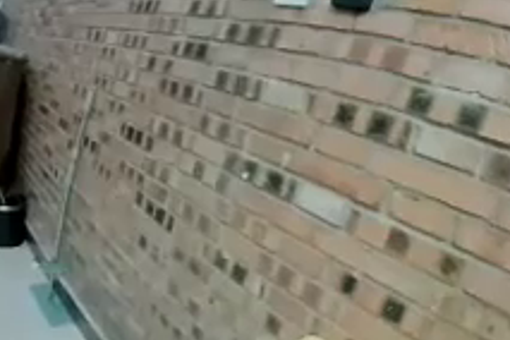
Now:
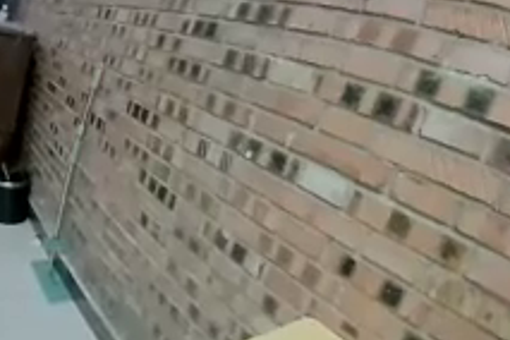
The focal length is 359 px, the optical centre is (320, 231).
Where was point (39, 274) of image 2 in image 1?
[39, 297]
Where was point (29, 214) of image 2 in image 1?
[27, 237]
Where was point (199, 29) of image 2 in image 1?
[190, 51]
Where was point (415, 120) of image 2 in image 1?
[409, 138]
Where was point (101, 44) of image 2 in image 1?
[92, 66]
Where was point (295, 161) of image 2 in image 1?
[292, 181]
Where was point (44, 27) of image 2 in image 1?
[34, 49]
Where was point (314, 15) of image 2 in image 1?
[304, 35]
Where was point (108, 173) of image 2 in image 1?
[105, 196]
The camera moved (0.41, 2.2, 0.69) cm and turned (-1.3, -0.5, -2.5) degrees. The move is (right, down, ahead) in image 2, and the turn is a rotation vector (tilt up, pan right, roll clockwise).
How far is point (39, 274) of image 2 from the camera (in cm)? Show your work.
Same point in image 1: (39, 297)
Lens distortion: too large to triangulate
Depth by eye ≈ 149.7 cm
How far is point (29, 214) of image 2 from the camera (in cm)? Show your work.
Same point in image 1: (27, 237)
Lens distortion: too large to triangulate
Depth by eye ≈ 183.0 cm
